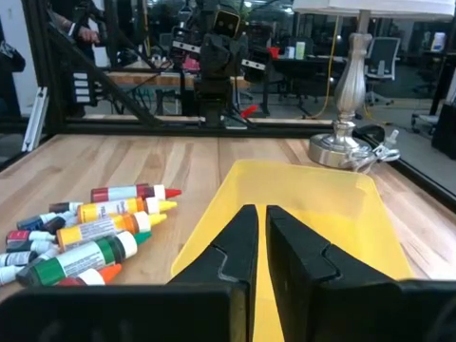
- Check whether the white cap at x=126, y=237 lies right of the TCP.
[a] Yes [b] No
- b
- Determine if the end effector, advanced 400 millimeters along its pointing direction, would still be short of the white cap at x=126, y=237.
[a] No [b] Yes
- a
